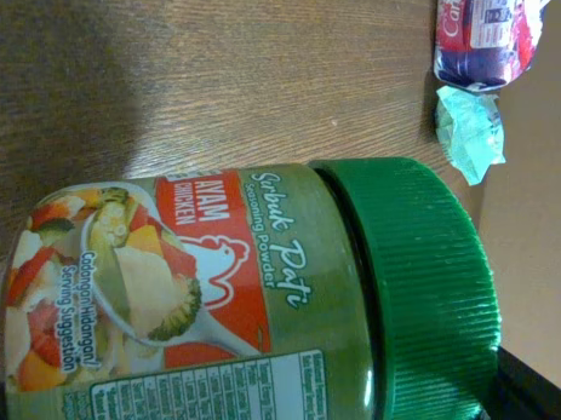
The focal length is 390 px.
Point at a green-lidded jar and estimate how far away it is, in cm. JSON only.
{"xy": [267, 292], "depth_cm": 7.3}
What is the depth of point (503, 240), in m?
0.563
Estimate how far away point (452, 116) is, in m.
0.320
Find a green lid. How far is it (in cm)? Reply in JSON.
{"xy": [425, 260], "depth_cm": 7.7}
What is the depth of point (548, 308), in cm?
55.1
